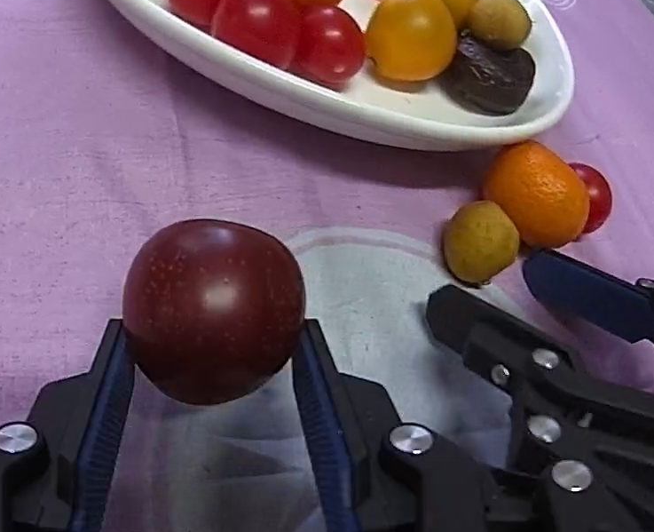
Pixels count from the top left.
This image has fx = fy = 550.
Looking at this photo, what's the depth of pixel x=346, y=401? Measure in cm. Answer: roughly 9.4cm
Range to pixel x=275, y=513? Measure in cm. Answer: roughly 12.9cm
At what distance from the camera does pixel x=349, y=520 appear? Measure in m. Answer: roughly 0.074m
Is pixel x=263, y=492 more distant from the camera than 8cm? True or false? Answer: true
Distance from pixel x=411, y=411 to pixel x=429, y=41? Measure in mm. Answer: roughly 135mm
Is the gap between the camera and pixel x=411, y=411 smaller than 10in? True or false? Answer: true
